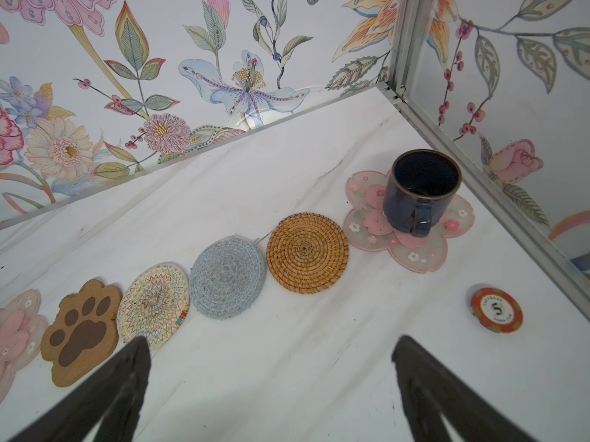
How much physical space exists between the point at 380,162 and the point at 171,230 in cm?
34.3

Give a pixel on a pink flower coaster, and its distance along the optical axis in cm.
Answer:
(411, 245), 31.9 cm

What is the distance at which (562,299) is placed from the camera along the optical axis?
277 mm

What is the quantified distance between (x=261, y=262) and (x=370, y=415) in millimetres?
183

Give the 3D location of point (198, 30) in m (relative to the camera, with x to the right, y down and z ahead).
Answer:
(-0.150, -0.279, 0.359)

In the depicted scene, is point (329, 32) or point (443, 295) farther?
point (329, 32)

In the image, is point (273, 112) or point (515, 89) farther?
point (273, 112)

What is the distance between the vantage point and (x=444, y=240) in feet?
1.040

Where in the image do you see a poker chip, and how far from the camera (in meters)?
(496, 309), 0.270 meters

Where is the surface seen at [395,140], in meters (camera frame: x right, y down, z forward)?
(0.157, -0.121, 0.407)

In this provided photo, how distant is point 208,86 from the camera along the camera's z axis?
16.78 inches

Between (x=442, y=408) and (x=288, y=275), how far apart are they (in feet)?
0.812

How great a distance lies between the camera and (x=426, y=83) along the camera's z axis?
462 millimetres

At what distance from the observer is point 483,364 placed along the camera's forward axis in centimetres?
25.9

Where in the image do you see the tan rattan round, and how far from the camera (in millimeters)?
(307, 252), 330 millimeters

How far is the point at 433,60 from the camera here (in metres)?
0.430

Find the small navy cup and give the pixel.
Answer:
(420,187)

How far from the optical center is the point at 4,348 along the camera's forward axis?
1.055 feet

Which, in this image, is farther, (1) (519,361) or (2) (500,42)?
(2) (500,42)

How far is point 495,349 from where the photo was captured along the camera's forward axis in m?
0.263

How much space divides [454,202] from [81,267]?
21.94 inches
